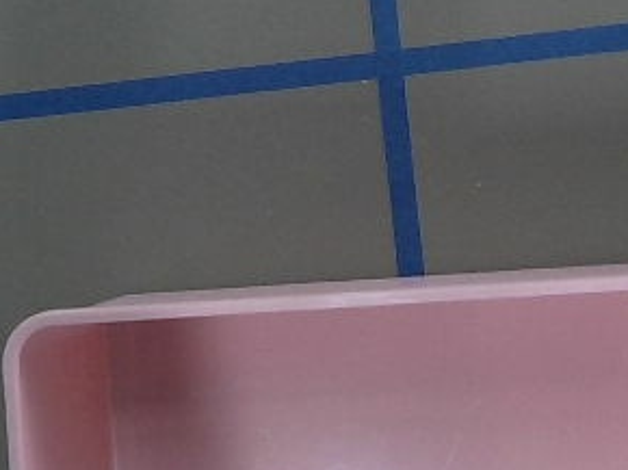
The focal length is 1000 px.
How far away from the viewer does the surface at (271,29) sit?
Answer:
15.1 in
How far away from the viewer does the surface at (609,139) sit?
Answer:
15.4 in
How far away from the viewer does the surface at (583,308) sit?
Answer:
15.5 in
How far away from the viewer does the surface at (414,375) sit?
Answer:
15.4 in
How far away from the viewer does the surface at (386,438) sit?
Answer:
15.5 in
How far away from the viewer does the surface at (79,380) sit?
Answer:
13.6 in
